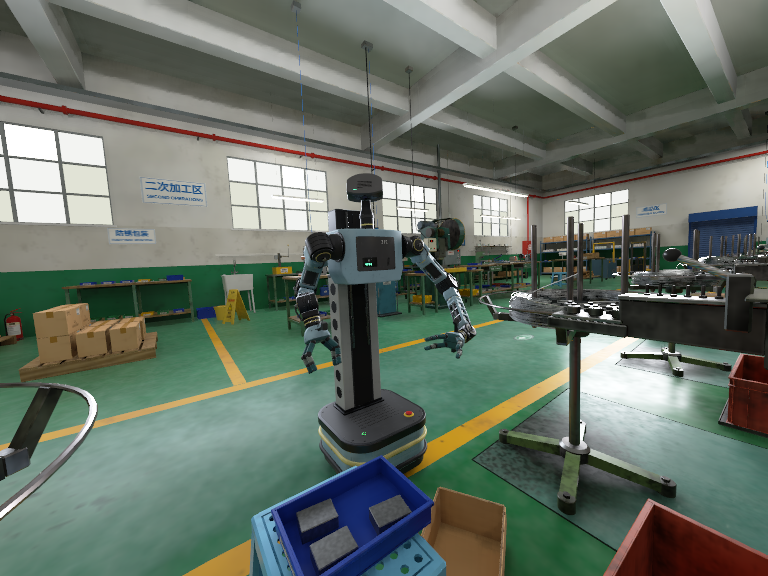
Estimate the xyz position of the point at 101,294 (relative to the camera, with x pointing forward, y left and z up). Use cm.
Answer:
(536.9, 523.0, -12.0)

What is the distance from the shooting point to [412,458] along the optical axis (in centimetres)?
126.4

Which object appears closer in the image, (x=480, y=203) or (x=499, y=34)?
(x=499, y=34)

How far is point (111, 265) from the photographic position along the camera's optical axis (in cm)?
543.1

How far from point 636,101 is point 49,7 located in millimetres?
11729

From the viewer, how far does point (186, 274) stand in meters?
6.107

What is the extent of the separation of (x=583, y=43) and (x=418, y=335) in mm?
6410

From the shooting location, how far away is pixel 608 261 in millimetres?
10262

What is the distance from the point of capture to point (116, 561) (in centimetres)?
96.8

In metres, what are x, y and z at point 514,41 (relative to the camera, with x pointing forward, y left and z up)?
(4.562, -2.053, 3.878)

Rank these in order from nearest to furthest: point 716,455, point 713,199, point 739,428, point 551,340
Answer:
point 716,455 < point 739,428 < point 551,340 < point 713,199

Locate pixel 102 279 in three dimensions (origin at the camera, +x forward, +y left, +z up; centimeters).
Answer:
(536.8, 521.1, 15.7)

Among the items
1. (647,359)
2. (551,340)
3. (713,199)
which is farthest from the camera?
(713,199)

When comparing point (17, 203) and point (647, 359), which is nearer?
point (647, 359)

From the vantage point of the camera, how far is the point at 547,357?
8.926 feet

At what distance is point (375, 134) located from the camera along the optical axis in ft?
25.491

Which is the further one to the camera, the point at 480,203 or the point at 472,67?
the point at 480,203

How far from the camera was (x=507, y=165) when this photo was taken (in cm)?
1147.0

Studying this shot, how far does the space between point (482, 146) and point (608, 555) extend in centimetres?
1133.0

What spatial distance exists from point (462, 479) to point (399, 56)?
6822 millimetres

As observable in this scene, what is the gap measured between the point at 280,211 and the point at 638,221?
1343.7 centimetres

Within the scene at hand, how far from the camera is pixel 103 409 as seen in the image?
208.3 centimetres

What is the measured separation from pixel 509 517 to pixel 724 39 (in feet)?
30.692
